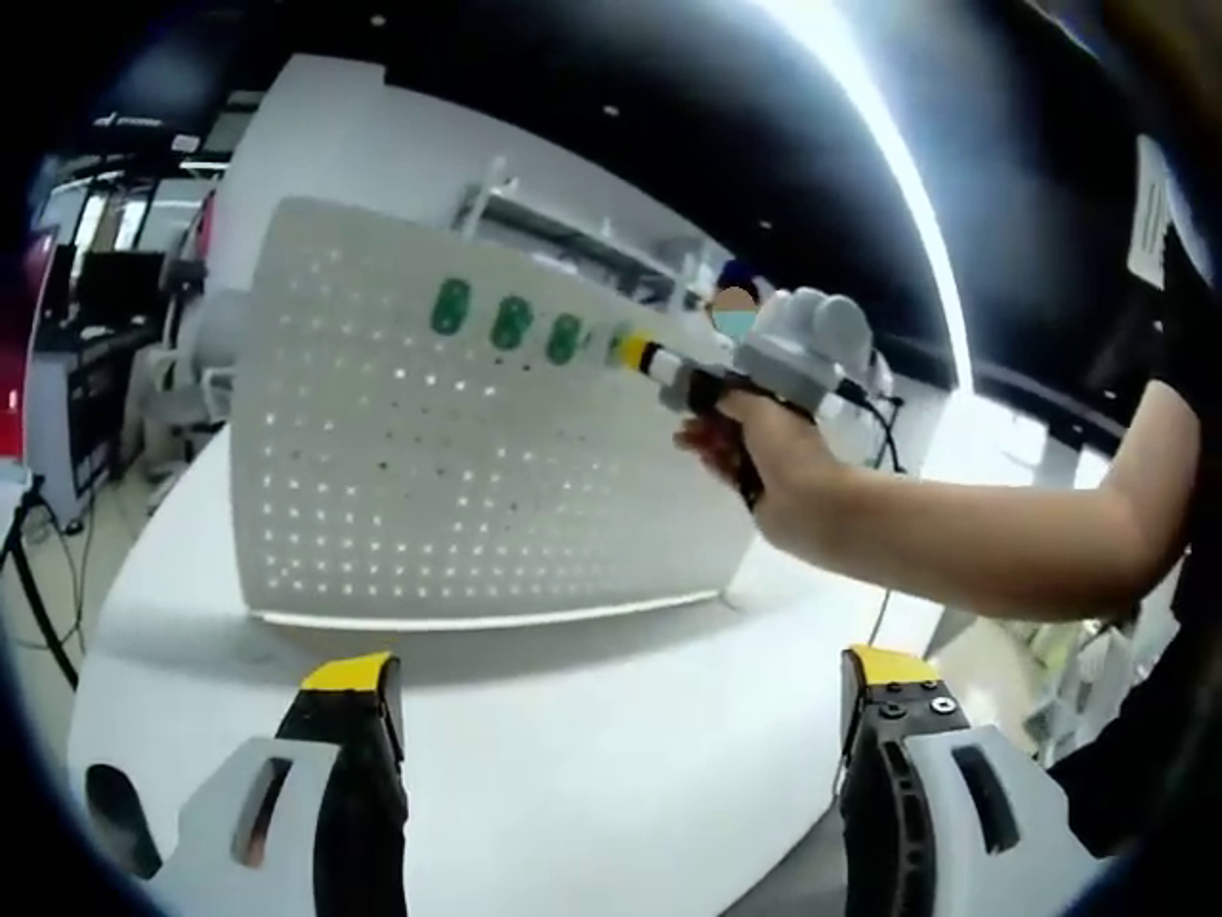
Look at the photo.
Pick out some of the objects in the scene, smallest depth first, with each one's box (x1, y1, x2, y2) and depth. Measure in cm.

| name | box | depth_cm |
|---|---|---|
| green oval piece | [430, 279, 472, 336] | 27.7 |
| white perforated pegboard | [231, 199, 752, 627] | 30.7 |
| green oval piece | [491, 296, 533, 352] | 30.9 |
| green oval piece | [546, 313, 582, 365] | 34.2 |
| metal shelf | [453, 159, 706, 311] | 275.8 |

